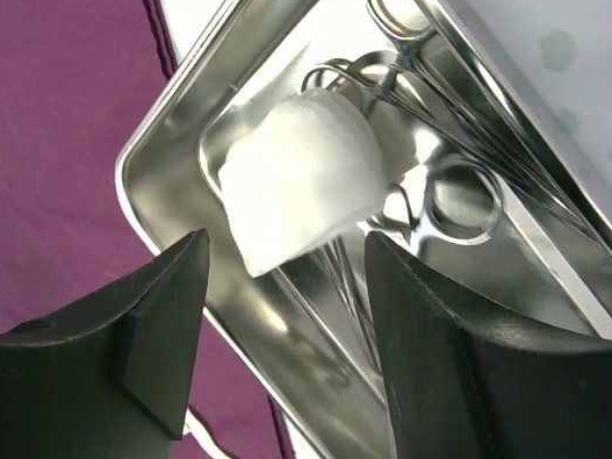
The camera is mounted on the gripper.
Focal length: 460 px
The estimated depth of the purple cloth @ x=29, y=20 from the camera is 10 inches.
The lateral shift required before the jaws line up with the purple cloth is 6 inches to the left.
